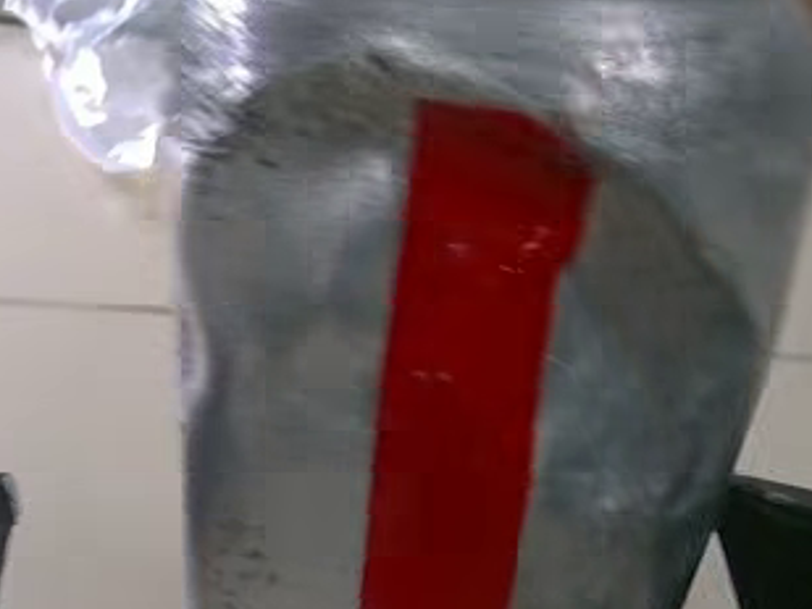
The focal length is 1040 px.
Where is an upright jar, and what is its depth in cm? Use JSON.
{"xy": [492, 402], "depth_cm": 7.1}
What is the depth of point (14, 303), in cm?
26.1
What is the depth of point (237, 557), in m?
0.083
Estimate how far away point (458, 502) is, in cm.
7.5
